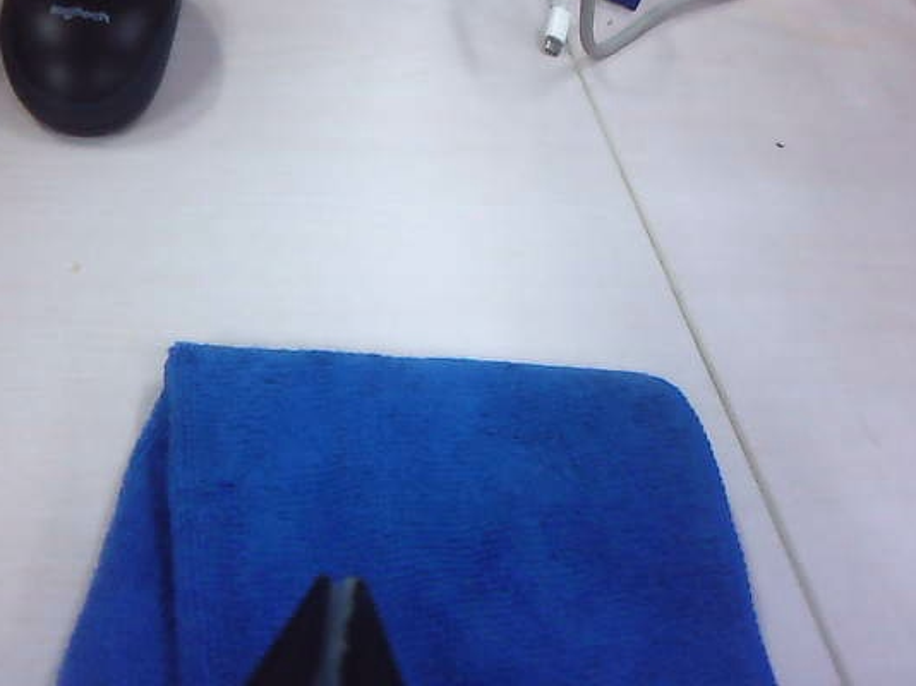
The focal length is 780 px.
Does the hand's line of travel pass the rag at pixel <419, 532> at a distance of 4 centimetres or less?

No.

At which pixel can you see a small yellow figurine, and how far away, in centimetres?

No small yellow figurine in view.

Forward gap along the approach axis between gripper tips and the can at pixel <560, 400> (centimetres)? Roughly is fine.

No can in view.

